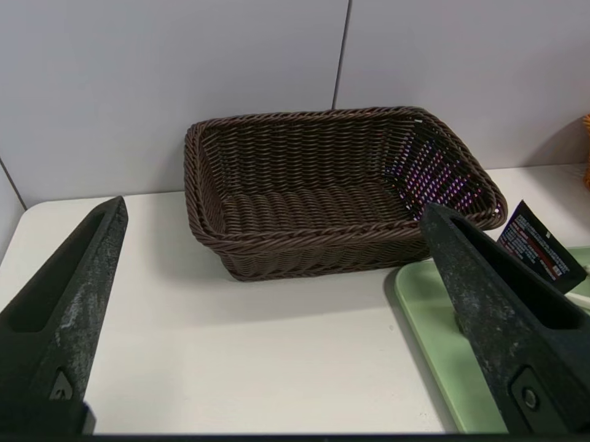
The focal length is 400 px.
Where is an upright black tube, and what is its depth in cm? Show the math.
Location: (541, 245)
Endpoints: (509, 220), (571, 289)
Apparent span = √((571 − 509)² + (289 − 220)²) = 93 px
Actual span ≈ 7.0 cm
Distance = focal length × actual span ÷ apparent span = 400 × 7.0 ÷ 93 = 30.1 cm
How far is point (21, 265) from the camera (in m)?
0.45
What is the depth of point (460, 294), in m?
0.10
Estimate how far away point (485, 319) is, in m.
0.09
